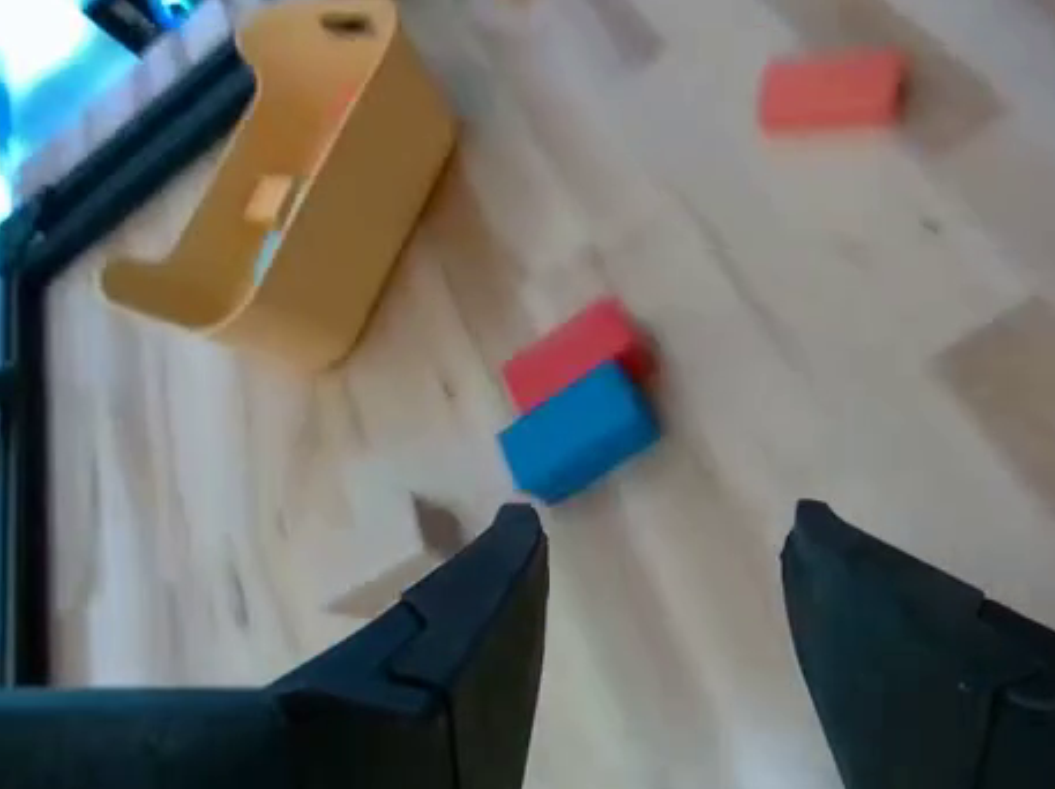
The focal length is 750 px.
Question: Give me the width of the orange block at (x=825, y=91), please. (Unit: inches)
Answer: 1.3

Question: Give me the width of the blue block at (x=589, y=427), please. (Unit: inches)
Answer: 1.5

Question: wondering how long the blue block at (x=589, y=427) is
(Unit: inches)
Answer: 2.4

